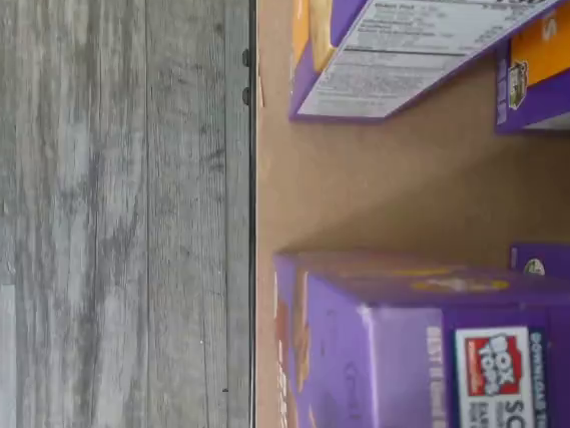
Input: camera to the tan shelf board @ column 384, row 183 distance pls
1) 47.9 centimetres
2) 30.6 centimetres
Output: 2) 30.6 centimetres
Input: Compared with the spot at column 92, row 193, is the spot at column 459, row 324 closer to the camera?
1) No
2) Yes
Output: 2) Yes
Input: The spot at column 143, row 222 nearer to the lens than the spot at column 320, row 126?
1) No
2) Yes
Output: 1) No
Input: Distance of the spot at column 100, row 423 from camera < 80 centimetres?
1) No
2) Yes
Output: 2) Yes
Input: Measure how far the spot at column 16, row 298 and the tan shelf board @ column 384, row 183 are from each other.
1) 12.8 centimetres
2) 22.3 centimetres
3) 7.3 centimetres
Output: 2) 22.3 centimetres
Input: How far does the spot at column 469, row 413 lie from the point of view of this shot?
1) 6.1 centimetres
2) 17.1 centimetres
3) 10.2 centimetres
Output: 3) 10.2 centimetres
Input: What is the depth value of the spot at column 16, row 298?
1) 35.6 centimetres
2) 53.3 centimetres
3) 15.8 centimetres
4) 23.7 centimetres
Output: 1) 35.6 centimetres
